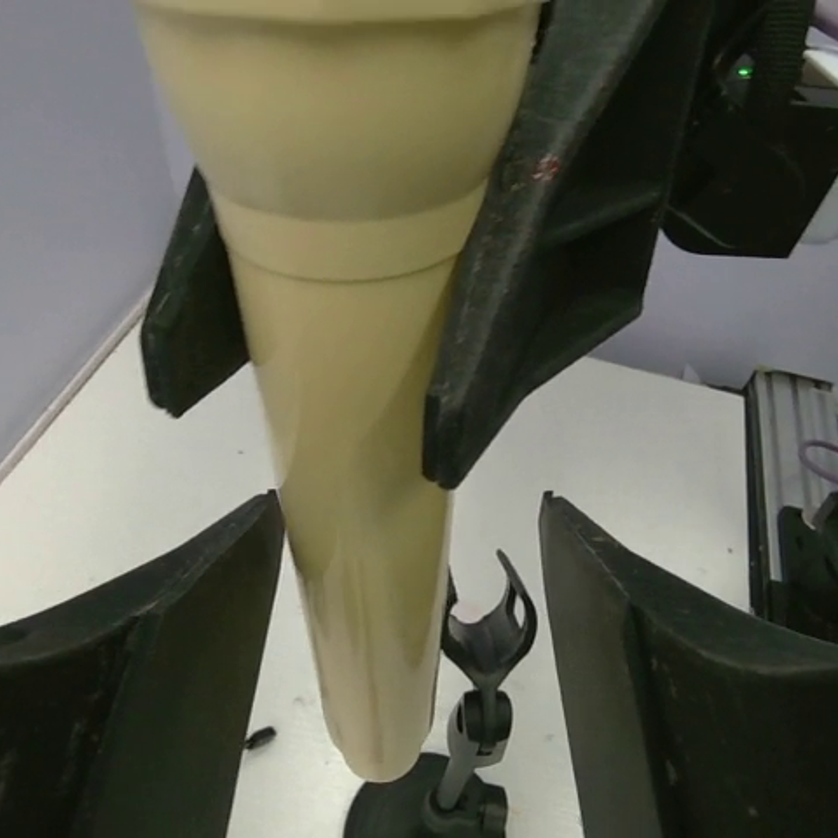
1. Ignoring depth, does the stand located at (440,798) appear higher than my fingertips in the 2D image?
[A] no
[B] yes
A
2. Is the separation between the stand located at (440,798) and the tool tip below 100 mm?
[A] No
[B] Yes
A
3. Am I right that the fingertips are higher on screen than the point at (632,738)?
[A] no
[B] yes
B
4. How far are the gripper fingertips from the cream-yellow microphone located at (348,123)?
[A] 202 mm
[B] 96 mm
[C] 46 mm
B
